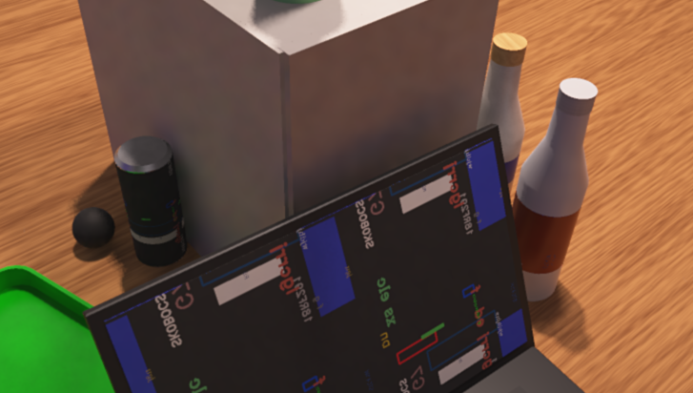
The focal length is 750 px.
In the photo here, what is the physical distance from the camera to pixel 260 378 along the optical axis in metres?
0.536

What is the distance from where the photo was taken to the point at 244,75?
532 millimetres

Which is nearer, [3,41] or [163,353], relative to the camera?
[163,353]

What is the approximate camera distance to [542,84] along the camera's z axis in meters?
1.037

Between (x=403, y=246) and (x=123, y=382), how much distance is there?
22.9 centimetres

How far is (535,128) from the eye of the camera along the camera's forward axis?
3.154ft

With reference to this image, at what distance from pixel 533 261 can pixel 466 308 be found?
0.111 m

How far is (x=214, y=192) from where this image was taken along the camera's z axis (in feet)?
2.211

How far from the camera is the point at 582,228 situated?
2.712 ft

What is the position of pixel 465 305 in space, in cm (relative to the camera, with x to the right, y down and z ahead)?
(10.0, 9.2, 63.4)

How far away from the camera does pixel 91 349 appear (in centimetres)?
68.5

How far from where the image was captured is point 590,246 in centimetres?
80.6

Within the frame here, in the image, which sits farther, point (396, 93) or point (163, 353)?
point (396, 93)

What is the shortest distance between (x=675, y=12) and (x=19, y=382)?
3.535 feet

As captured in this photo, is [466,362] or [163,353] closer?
[163,353]

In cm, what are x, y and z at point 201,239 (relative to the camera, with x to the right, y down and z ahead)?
(-14.6, 4.4, 75.6)

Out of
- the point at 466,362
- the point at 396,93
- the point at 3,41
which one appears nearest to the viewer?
the point at 396,93

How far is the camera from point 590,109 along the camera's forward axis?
24.23 inches

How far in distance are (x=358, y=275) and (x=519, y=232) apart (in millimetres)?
204

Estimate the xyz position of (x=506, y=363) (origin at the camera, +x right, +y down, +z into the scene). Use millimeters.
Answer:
(143, 150, 676)

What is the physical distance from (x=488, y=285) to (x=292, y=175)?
20.9cm

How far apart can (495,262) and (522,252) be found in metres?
0.077

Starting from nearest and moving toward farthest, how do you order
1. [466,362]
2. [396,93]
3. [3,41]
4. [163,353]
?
[163,353], [396,93], [466,362], [3,41]
